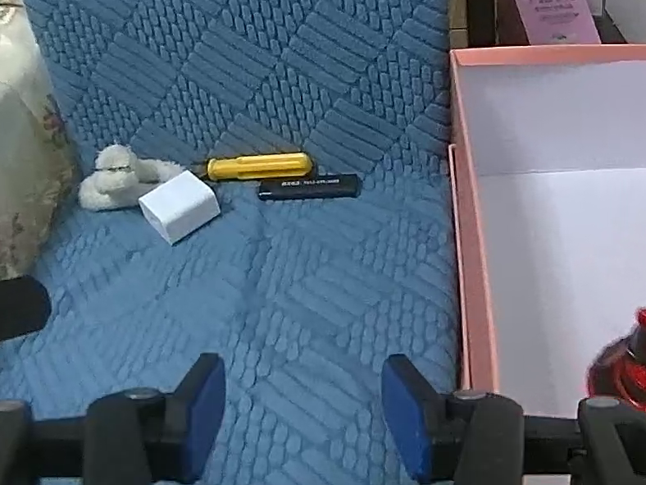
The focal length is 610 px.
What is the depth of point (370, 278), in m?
0.427
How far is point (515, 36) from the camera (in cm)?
109.9
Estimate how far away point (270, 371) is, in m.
0.383
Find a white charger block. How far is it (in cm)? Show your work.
Position in the image: (179, 206)
Edge pixels: (151, 224), (208, 187)
Apparent size = √((208 − 151)² + (224 − 187)²) = 68 px
Physical size ≈ 5.6 cm
Distance from the camera = focal length × physical size / apparent size = 610 × 5.6 / 68 = 50.2 cm
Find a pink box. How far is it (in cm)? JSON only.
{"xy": [603, 168], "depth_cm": 45.2}
